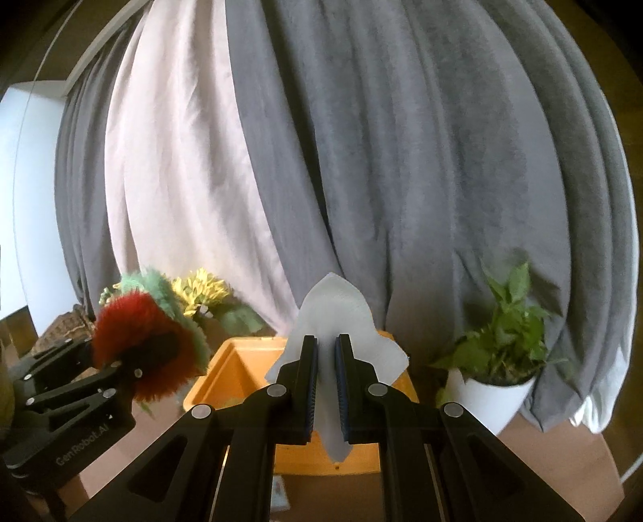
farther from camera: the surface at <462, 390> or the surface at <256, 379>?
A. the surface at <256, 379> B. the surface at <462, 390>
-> A
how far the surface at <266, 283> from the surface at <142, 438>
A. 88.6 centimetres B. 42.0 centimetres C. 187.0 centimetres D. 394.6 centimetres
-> B
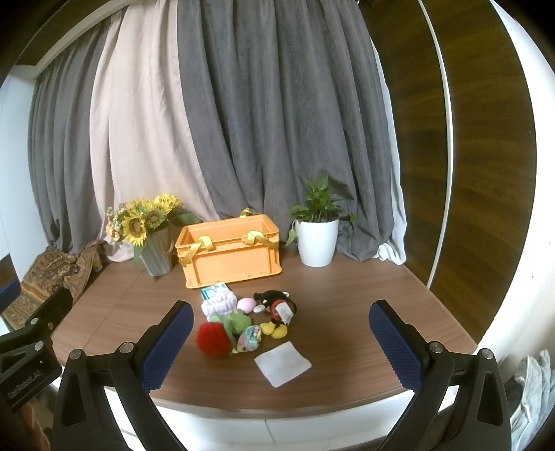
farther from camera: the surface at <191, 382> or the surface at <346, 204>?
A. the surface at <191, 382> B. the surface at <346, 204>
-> B
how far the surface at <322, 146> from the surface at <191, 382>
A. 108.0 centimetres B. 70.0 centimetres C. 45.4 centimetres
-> B
